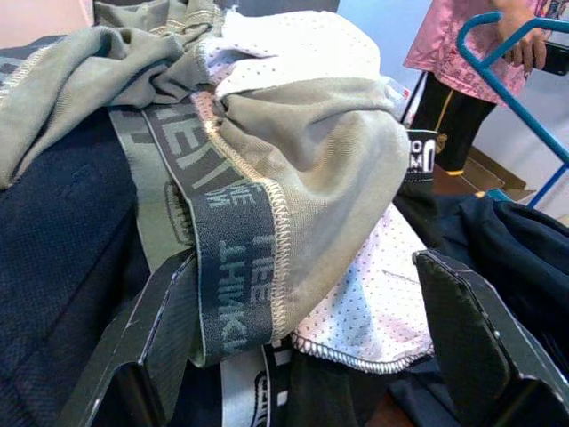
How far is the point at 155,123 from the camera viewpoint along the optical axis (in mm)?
151

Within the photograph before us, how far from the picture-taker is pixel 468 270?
0.092 m

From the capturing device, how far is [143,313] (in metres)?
0.076

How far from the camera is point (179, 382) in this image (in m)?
0.081

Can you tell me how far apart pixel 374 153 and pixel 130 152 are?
0.312 ft

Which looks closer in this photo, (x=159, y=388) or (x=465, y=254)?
(x=159, y=388)

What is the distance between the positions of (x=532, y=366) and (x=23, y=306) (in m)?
0.117

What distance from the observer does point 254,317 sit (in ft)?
0.366

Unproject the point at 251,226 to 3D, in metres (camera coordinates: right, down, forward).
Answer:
(-0.010, 0.004, 0.103)

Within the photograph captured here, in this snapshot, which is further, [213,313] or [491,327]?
[213,313]

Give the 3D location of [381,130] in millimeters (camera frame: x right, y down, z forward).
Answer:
(37, -31, 138)

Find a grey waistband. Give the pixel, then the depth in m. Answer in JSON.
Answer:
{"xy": [236, 258], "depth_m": 0.103}

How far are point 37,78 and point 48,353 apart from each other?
0.315ft

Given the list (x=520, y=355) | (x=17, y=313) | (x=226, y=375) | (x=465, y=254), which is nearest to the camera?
(x=520, y=355)

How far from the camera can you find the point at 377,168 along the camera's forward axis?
0.137m

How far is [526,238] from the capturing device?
309mm

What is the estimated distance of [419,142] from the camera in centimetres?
19.2

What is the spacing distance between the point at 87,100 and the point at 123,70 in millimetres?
20
